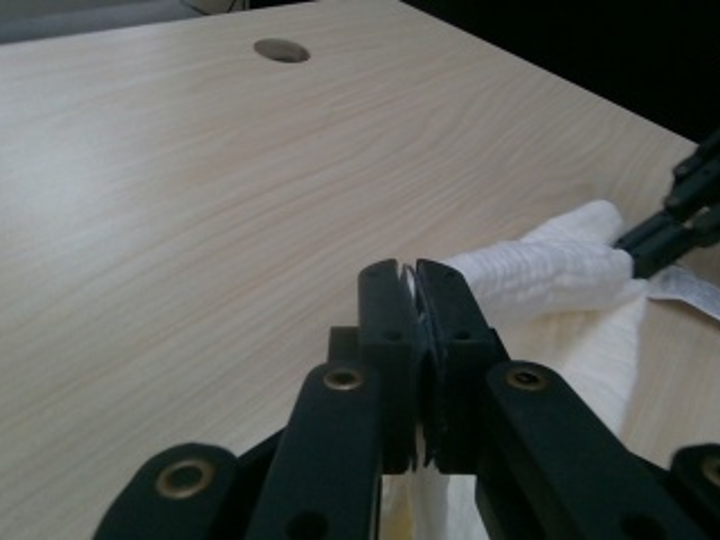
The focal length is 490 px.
point <88, 327> depth from viewpoint	20 cm.
distance from camera to point <527, 178>	36 cm.
camera-to-point <253, 484> distance	6 cm.
Euclidean point <500, 68>–point <48, 347>	48 cm.
